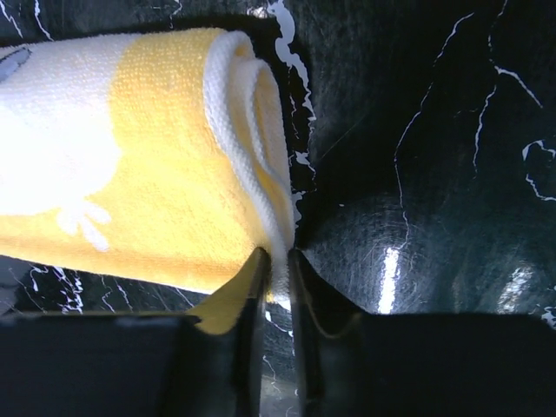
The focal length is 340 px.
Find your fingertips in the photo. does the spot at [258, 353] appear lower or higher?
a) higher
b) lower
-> b
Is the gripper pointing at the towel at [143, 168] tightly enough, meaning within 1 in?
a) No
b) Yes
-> a
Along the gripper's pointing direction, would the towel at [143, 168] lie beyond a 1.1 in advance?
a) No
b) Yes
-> a
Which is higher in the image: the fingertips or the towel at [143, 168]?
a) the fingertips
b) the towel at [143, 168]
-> b
